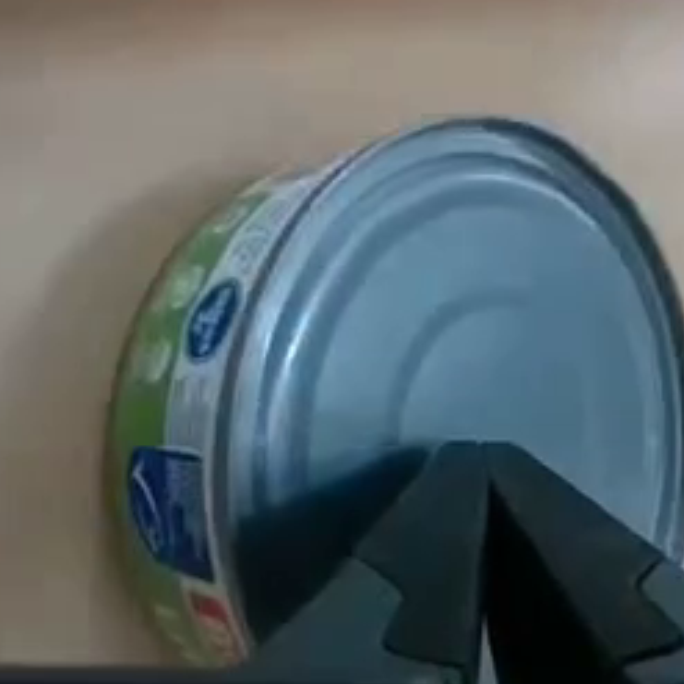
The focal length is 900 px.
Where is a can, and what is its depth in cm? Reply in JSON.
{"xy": [414, 300], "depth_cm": 10.8}
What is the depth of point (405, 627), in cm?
6.2
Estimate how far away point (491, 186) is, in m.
0.11
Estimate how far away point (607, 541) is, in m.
0.08
